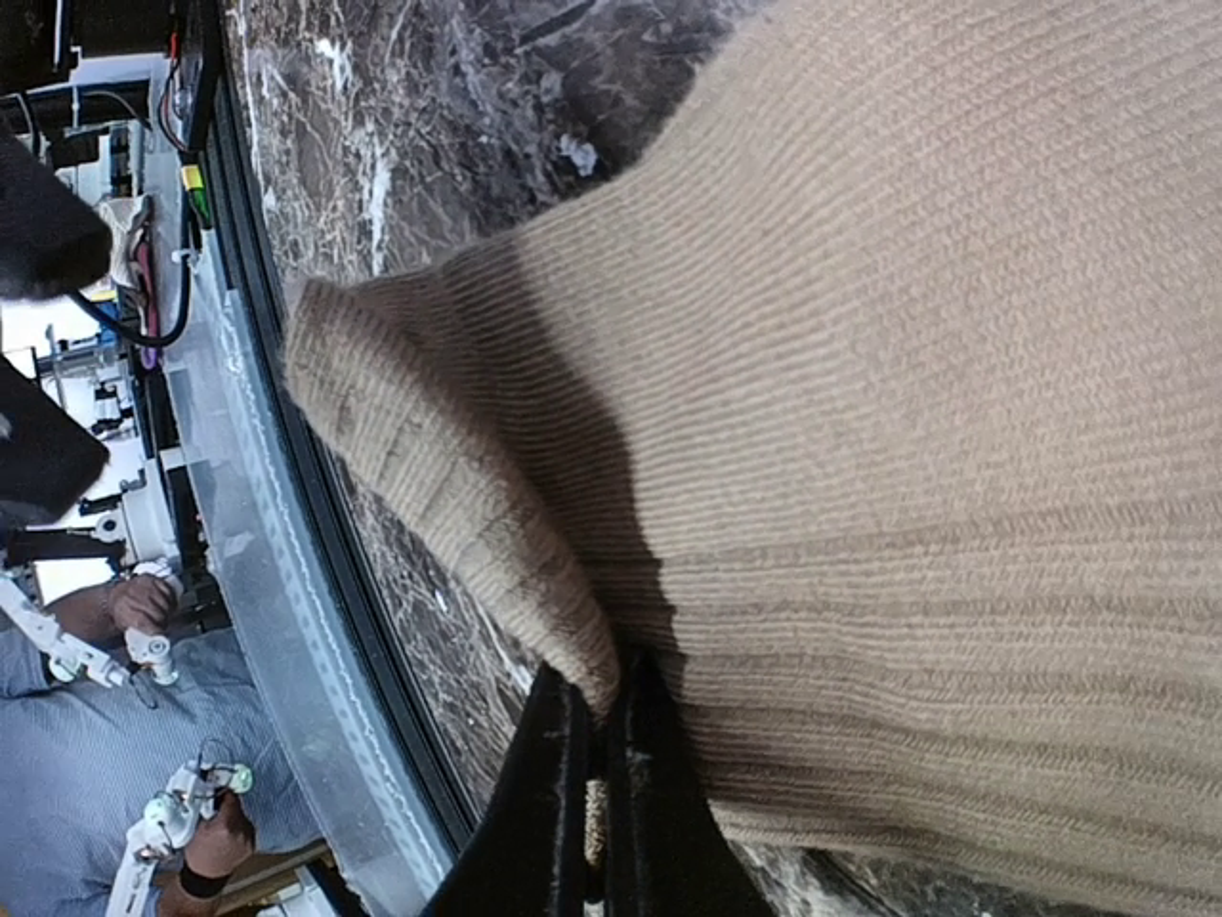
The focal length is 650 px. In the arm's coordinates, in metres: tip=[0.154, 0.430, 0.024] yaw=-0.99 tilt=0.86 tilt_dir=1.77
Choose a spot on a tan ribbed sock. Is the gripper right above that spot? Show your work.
Tan ribbed sock: at (833, 409)
Where the gripper would land: (645, 666)
Error right in the image ≈ 0.022 m
Error up in the image ≈ 0.041 m
Image right, in the arm's axes = (cos(yaw), sin(yaw)) = (cos(-0.99), sin(-0.99)) = (0.549, -0.836)
Image up, in the arm's axes = (-sin(yaw), cos(yaw)) = (0.836, 0.549)
Move = error right × image right + error up × image up = 0.022 × (0.549, -0.836) + 0.041 × (0.836, 0.549) = (0.046, 0.004) m
Goal = tip + move = (0.154, 0.430) + (0.046, 0.004) = (0.200, 0.434) m
Length of the move = √(0.046² + 0.004²) = 0.046 m
Lined up (within 0.02 m)? 0.046 ≥ 0.02, so no
